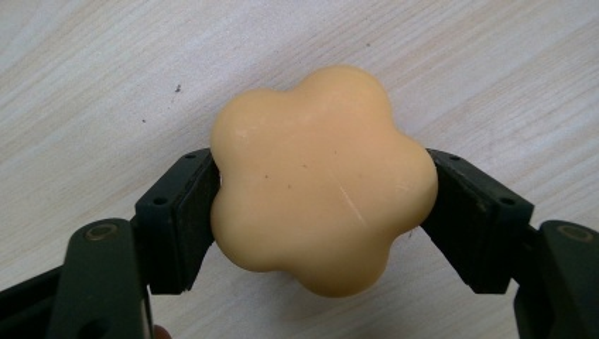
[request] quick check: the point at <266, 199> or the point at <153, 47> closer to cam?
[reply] the point at <266, 199>
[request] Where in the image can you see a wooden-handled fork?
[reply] I can't see the wooden-handled fork here.
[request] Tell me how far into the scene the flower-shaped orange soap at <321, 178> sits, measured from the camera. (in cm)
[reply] 7.8 cm
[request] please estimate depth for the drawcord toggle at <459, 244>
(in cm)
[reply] This image doesn't seem to have a drawcord toggle in it.
